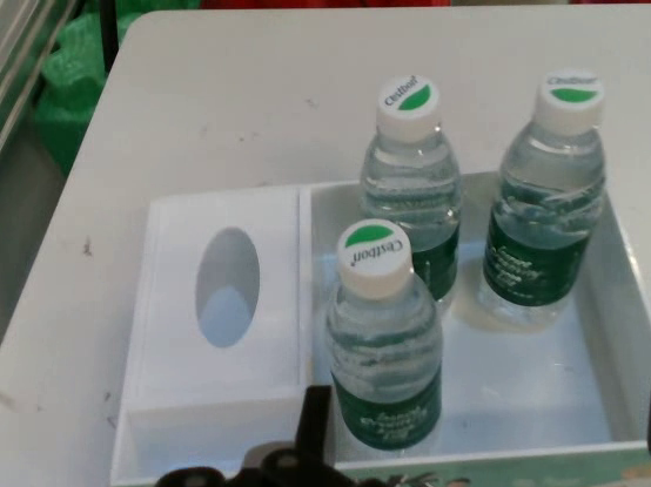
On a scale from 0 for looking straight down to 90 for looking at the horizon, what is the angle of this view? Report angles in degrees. 39
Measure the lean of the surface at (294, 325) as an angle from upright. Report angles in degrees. 86
